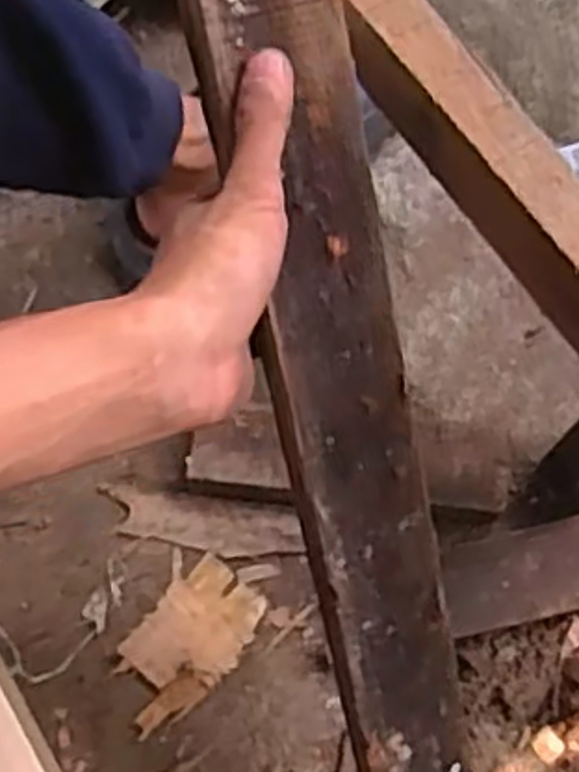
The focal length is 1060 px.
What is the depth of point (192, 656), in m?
0.760
